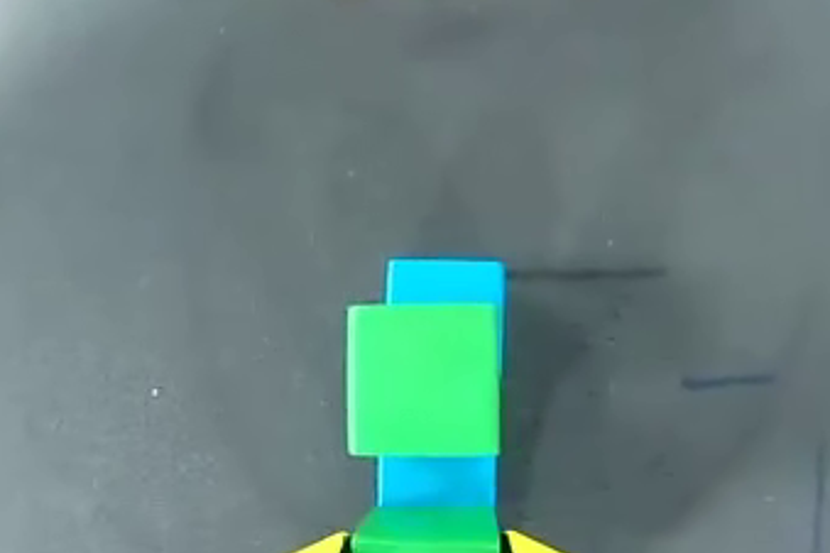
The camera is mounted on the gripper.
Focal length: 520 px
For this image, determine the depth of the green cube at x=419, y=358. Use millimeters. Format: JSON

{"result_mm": 100}

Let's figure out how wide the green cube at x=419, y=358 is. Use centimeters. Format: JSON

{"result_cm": 2.9}

